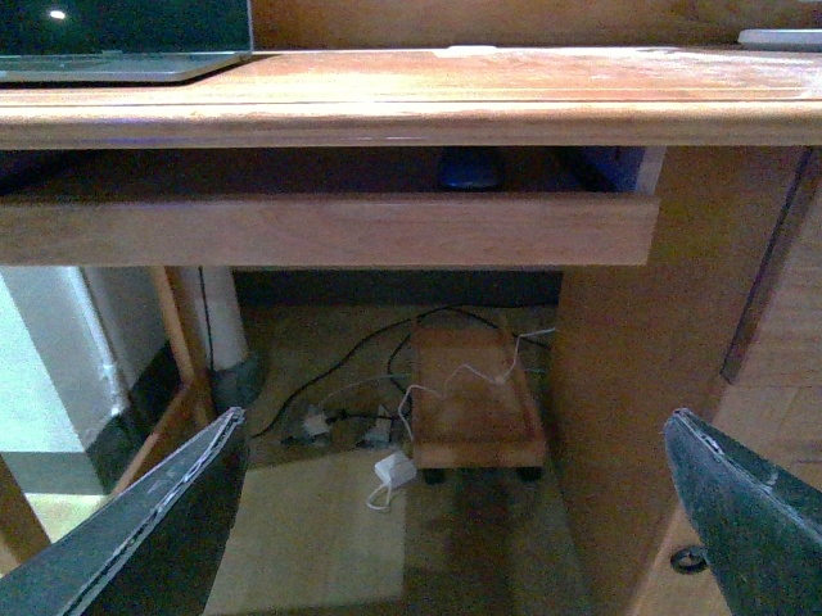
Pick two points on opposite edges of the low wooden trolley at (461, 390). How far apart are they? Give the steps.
True size ≈ 24.6 cm
Opposite edges: (409, 391), (530, 389)
Size in pixels = √((530 - 409)² + (391 - 389)²) = 121 px
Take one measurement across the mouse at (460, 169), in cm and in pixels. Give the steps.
True size ≈ 4.4 cm
Opposite edges: (438, 169), (500, 169)
Size in pixels = 500 - 438 = 62 px
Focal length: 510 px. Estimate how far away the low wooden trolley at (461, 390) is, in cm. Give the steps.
Distance = focal length × true size / size in pixels = 510 × 24.6 / 121 = 103.7 cm
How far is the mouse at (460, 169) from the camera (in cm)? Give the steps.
Distance = focal length × true size / size in pixels = 510 × 4.4 / 62 = 36.2 cm
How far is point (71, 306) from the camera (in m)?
0.866
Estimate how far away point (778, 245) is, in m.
0.375
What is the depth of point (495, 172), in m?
0.359
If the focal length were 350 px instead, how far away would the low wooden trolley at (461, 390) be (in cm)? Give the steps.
Distance = focal length × true size / size in pixels = 350 × 24.6 / 121 = 71.2 cm
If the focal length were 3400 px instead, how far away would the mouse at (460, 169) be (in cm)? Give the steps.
Distance = focal length × true size / size in pixels = 3400 × 4.4 / 62 = 241.3 cm
